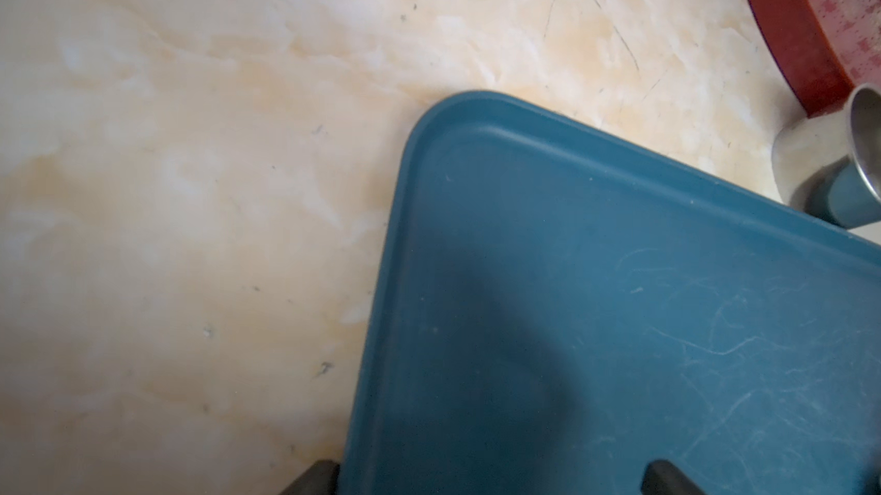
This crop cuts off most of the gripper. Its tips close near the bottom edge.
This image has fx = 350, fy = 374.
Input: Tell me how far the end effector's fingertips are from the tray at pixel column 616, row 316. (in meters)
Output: Something like 0.074 metres.
